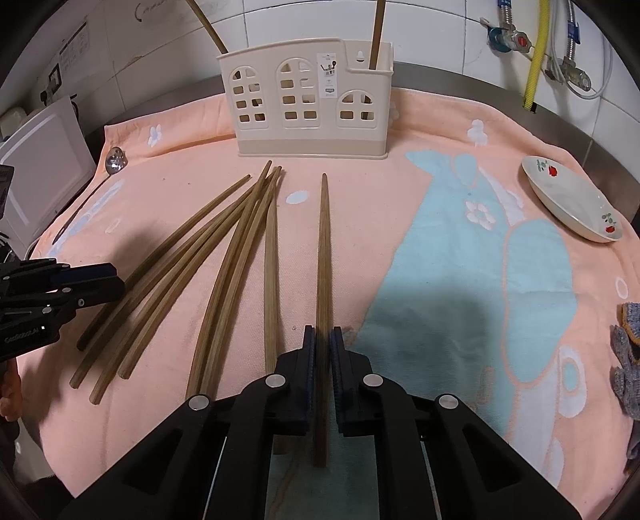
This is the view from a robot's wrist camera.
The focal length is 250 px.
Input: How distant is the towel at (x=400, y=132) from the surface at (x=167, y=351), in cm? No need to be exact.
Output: 37 centimetres.
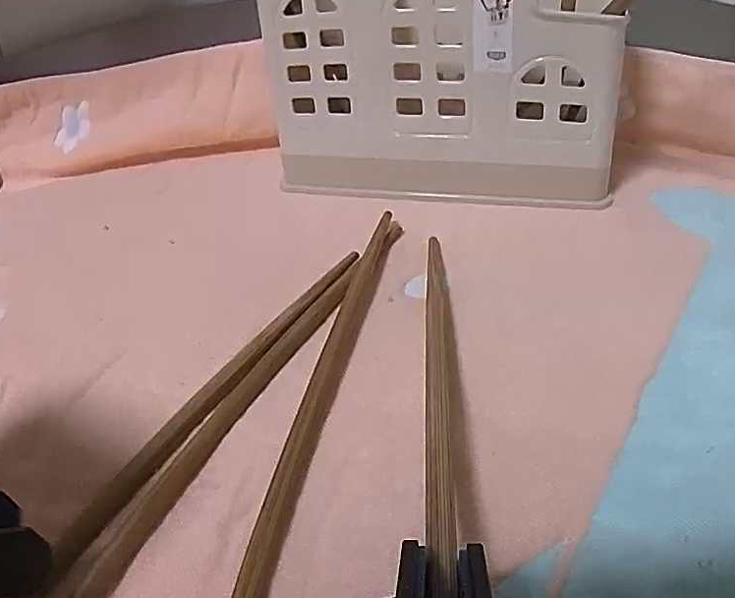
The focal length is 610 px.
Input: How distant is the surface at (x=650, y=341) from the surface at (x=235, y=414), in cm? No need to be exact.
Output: 15 centimetres.
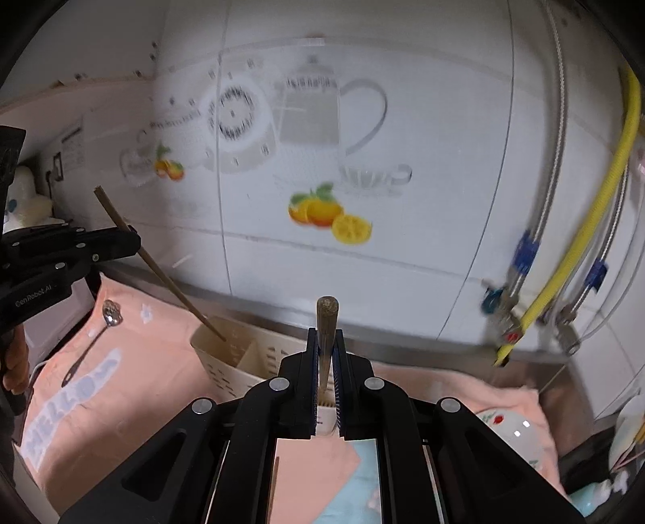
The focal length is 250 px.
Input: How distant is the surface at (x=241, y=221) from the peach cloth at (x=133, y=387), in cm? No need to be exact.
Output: 35 centimetres.
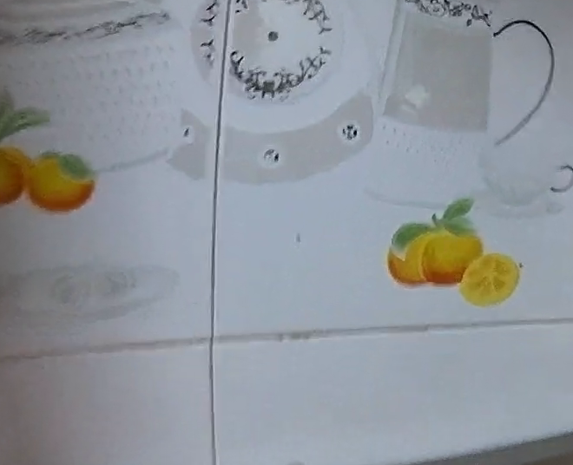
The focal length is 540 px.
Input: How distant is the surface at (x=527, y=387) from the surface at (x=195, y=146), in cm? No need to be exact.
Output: 29 centimetres.
